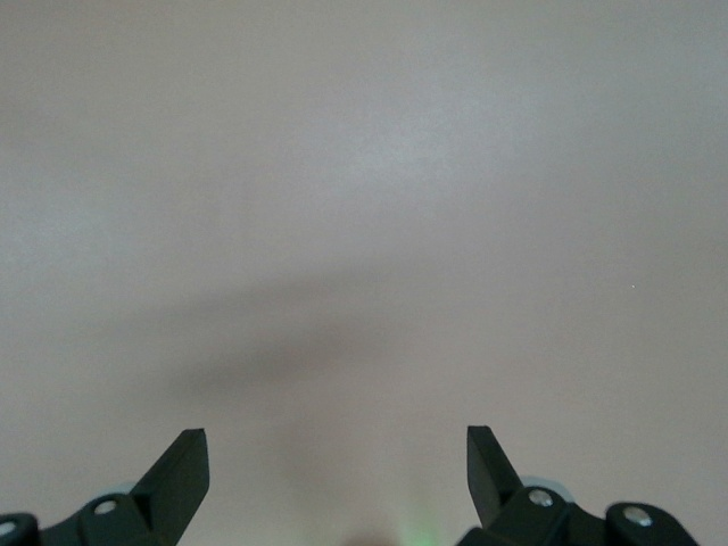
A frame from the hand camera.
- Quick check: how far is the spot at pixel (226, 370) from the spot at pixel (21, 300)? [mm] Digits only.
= 316
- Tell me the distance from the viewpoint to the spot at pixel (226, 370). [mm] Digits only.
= 660
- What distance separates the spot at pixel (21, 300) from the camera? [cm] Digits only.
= 63.9
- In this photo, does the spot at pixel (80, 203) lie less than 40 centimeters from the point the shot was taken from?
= No
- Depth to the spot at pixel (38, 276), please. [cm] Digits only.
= 63.5
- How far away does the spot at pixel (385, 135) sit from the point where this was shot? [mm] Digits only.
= 613
